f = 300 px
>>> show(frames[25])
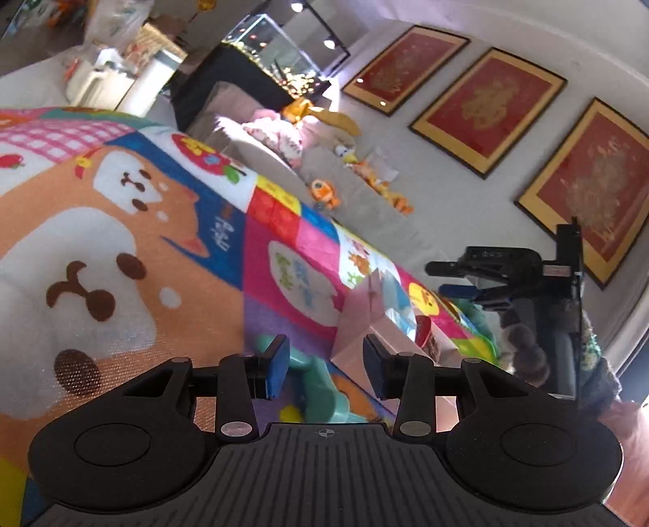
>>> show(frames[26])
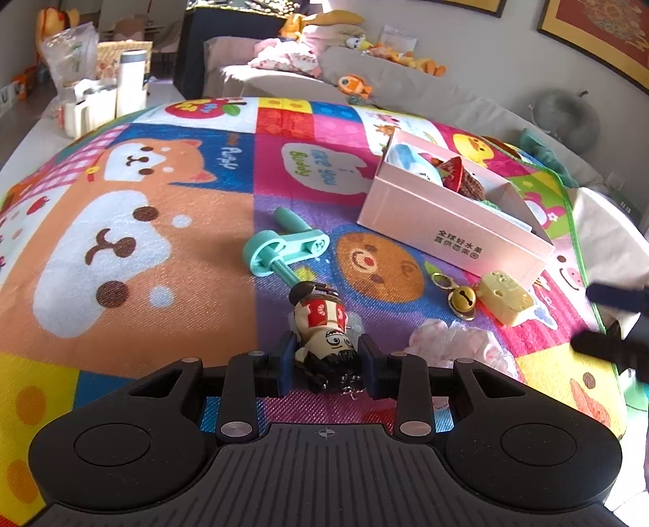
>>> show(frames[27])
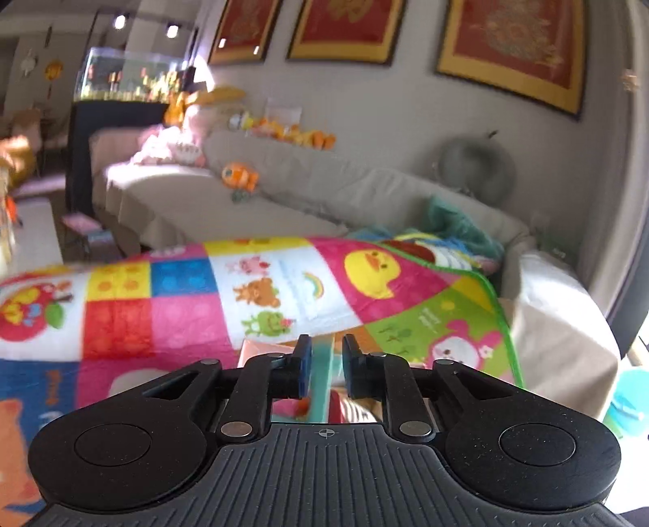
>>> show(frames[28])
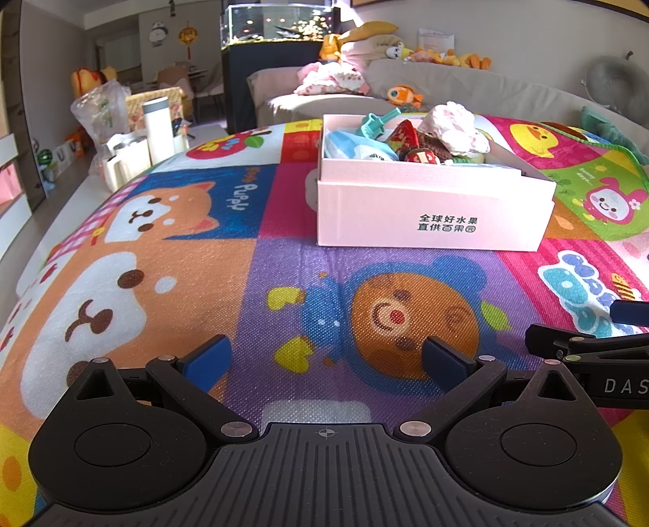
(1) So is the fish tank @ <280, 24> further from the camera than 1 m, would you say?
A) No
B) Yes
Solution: B) Yes
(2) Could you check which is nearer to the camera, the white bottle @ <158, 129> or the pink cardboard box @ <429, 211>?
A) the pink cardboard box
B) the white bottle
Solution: A) the pink cardboard box
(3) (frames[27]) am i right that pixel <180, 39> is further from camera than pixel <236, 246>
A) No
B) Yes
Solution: B) Yes
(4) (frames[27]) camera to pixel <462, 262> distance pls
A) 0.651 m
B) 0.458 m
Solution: A) 0.651 m
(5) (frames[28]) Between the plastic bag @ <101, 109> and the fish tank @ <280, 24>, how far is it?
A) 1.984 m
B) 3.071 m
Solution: A) 1.984 m
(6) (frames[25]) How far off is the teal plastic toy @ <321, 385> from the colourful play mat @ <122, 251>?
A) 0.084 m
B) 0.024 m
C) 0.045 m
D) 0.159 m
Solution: D) 0.159 m
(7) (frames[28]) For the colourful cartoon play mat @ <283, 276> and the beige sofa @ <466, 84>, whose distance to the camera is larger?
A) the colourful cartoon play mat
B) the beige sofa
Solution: B) the beige sofa
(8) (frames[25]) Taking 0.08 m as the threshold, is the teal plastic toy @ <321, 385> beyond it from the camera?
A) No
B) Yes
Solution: B) Yes
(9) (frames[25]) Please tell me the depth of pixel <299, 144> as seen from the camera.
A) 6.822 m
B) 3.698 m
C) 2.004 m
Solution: C) 2.004 m
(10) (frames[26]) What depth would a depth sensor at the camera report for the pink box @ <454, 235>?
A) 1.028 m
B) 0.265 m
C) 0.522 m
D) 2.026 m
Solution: B) 0.265 m
